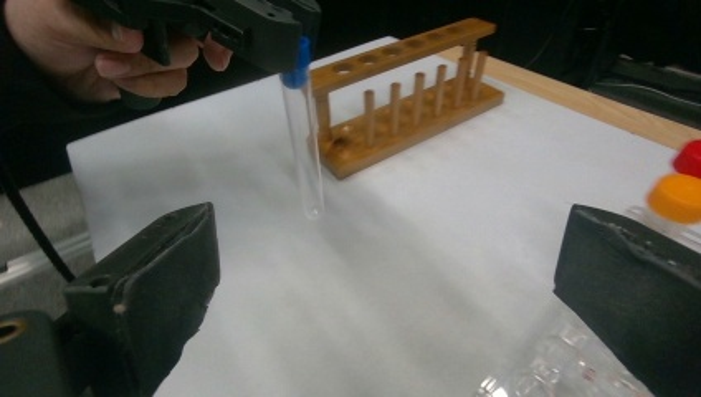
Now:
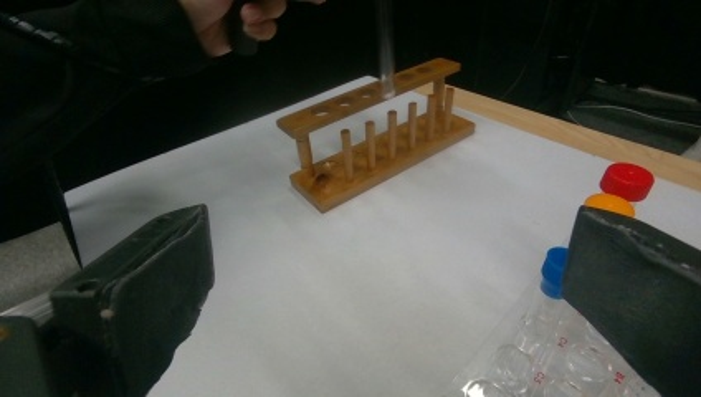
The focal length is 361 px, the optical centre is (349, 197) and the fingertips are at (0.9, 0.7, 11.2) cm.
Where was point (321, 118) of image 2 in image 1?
[343, 76]
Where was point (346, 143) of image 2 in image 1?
[369, 105]
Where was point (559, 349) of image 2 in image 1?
[599, 343]
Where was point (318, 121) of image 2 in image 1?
[339, 80]
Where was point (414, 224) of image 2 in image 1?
[437, 196]
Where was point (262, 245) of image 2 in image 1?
[274, 212]
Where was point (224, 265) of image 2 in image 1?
[235, 236]
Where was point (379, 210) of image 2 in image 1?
[400, 180]
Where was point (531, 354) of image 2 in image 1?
[577, 347]
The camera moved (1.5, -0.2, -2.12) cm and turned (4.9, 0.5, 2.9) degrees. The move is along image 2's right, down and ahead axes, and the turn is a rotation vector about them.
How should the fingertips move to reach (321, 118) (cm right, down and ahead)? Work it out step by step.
In image 1: (343, 76)
Lens distortion: small
With the camera's turn undone = (343, 76) rotated by (-4.9, -0.5, -2.9) degrees = (335, 110)
Disparity in x = 335 - 321 = 14 px
Pixels from centre = 335 - 349 = -14 px
Depth = (focal length * move right - pixels from centre * move ahead) / disparity = (361 * 1.5 - (-14) * (-2.12)) / 14 = (541.5 - 29.68) / 14 = 511.82 / 14 = 36.6 cm
Right of the camera = (x - centre x) * depth / focal length = (321 - 349) * 36.6 / 361 = -2.8 cm
Down from the camera = (y - centre y) * depth / focal length = (118 - 197) * 36.6 / 361 = -8.0 cm
From the fingertips = (right, down, depth) - fingertips = (-2.8, -8.0, 36.6) - (0.9, 0.7, 11.2) = (-3.7, -8.7, 25.4) cm
Would the fingertips close on that exact spot? no
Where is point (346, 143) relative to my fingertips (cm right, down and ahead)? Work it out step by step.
In image 1: (369, 105)
Lens distortion: small
With the camera's turn undone = (369, 105) rotated by (-4.9, -0.5, -2.9) degrees = (362, 136)
Disparity in x = 362 - 346 = 16 px
Pixels from centre = 362 - 349 = 13 px
Depth = (focal length * move right - pixels from centre * move ahead) / disparity = (361 * 1.5 - 13 * (-2.12)) / 16 = (541.5 - (-27.56)) / 16 = 569.06 / 16 = 35.6 cm
Right of the camera = (x - centre x) * depth / focal length = (346 - 349) * 35.6 / 361 = -0.3 cm
Down from the camera = (y - centre y) * depth / focal length = (143 - 197) * 35.6 / 361 = -5.3 cm
From the fingertips = (right, down, depth) - fingertips = (-0.3, -5.3, 35.6) - (0.9, 0.7, 11.2) = (-1.2, -6.0, 24.4) cm
Would the fingertips close on that exact spot? no
